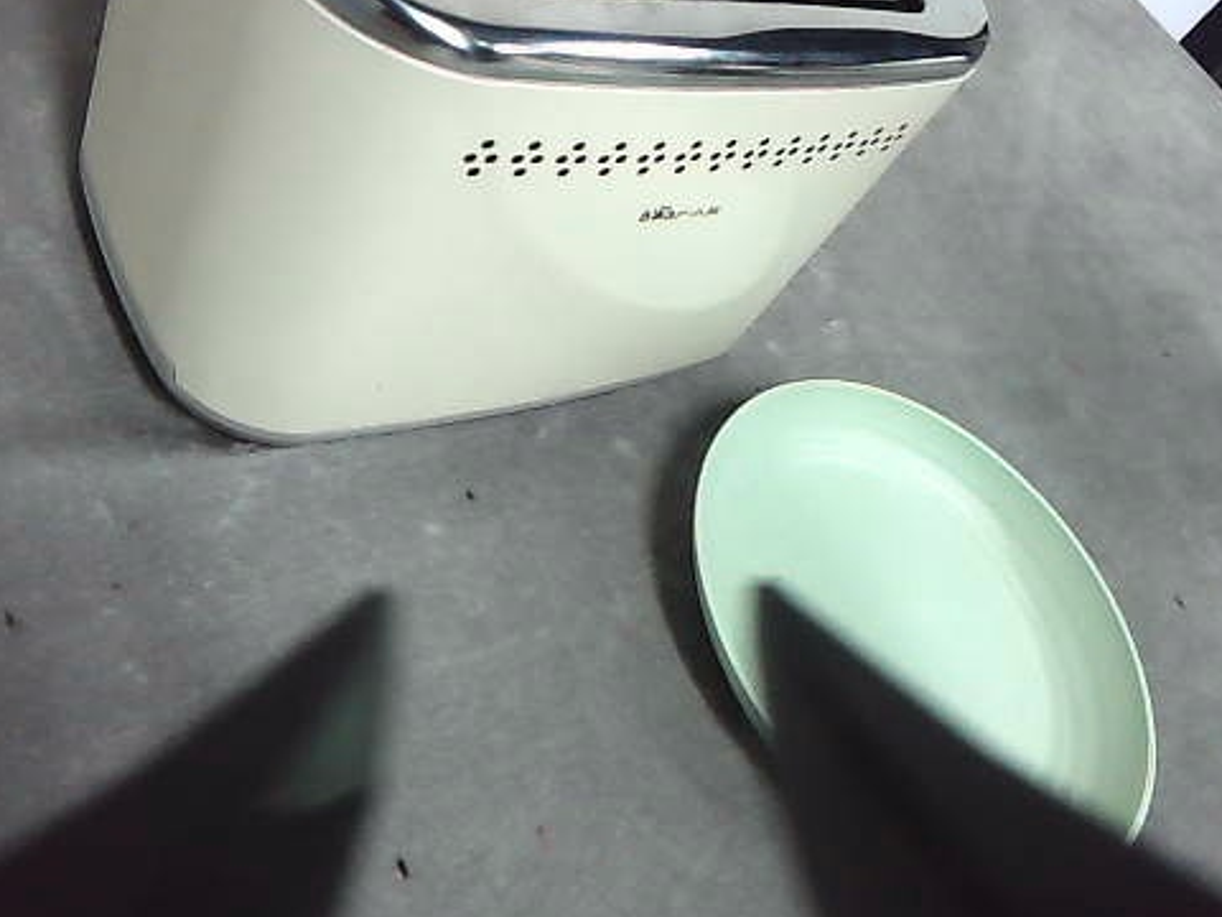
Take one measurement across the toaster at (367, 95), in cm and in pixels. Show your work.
True size ≈ 24.5 cm
Edges: (103, 37), (854, 202)
Size in the image = sqrt((854 - 103)^2 + (202 - 37)^2) = 769 px
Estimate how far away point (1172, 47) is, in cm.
102.3
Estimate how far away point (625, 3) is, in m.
0.282
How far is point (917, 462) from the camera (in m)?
0.502
